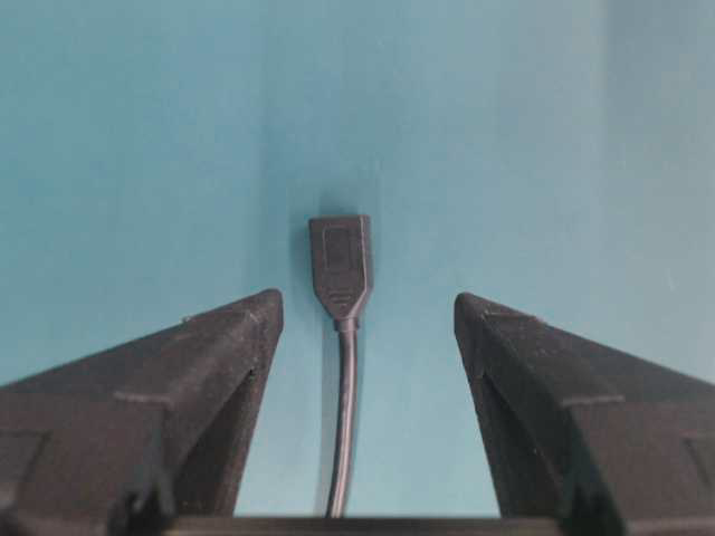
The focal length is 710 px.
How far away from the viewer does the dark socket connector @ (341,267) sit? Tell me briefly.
Looks like 222 millimeters.

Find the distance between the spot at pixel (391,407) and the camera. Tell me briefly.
Maybe 231 millimeters.

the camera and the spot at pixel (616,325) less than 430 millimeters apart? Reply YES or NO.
YES

